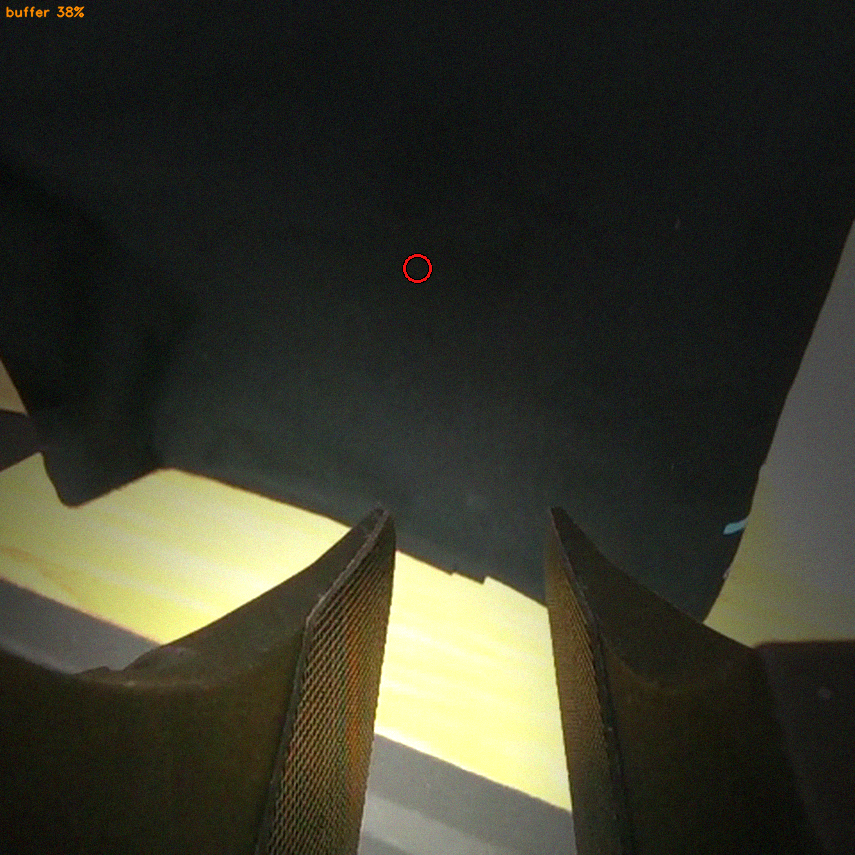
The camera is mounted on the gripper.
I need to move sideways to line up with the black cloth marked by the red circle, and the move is 2 cm left.
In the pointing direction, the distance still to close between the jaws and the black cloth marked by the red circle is 10 cm.
